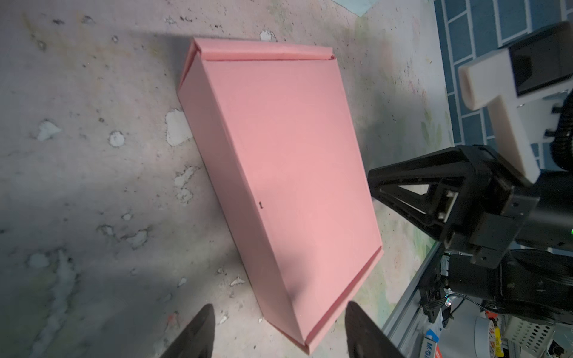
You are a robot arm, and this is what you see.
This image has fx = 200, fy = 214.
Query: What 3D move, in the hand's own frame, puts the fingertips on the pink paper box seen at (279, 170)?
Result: 0.002m to the right, then 0.050m up, then 0.043m forward.
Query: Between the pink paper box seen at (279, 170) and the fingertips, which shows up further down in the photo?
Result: The fingertips.
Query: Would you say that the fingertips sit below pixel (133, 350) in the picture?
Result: No.
